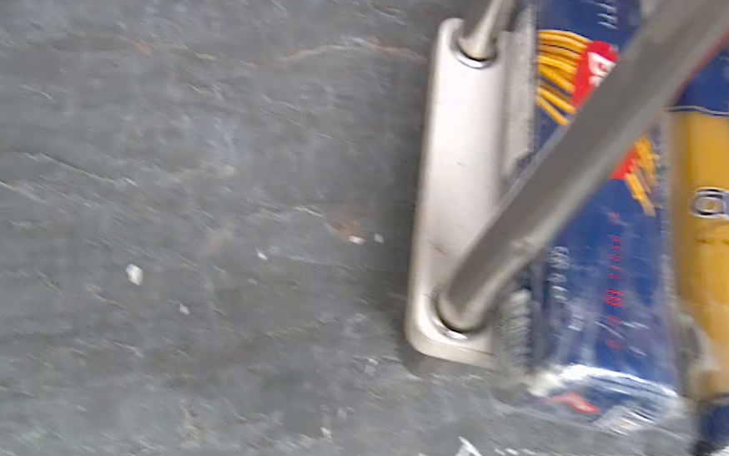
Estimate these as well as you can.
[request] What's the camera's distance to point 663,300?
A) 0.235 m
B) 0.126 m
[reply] A
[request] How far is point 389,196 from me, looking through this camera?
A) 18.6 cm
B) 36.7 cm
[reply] B
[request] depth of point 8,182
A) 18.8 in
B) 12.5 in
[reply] B
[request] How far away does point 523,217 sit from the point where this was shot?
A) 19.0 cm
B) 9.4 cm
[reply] A
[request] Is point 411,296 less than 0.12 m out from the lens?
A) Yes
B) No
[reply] B
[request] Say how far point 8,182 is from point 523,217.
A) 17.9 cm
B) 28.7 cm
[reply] B
